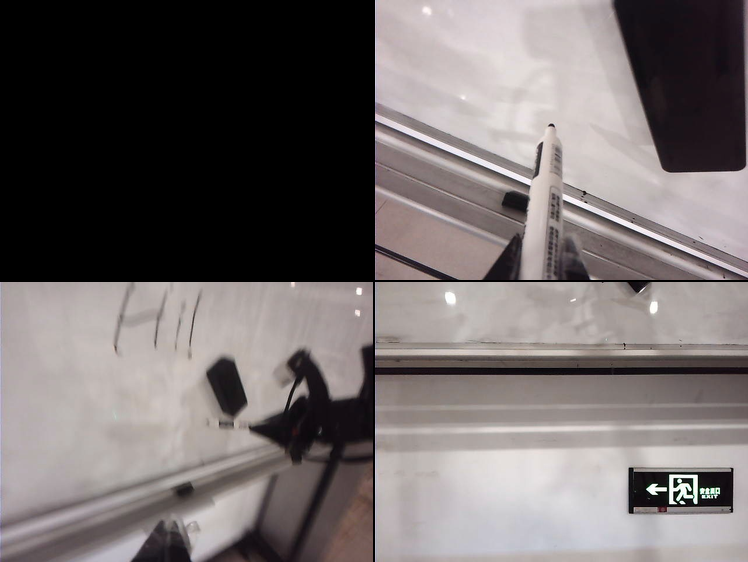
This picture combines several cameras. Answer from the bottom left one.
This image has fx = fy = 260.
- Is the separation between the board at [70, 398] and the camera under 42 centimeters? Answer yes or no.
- Yes.
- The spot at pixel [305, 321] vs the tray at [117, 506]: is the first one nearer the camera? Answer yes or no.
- No.
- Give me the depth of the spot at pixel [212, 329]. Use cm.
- The z-distance from the camera to the spot at pixel [212, 329] is 42.9 centimeters.
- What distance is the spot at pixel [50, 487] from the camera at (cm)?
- The spot at pixel [50, 487] has a depth from the camera of 36.2 centimeters.
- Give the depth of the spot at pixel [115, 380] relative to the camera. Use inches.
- Measured from the camera, the spot at pixel [115, 380] is 14.0 inches away.
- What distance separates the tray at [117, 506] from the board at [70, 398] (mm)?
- The direct distance between the tray at [117, 506] and the board at [70, 398] works out to 211 millimeters.
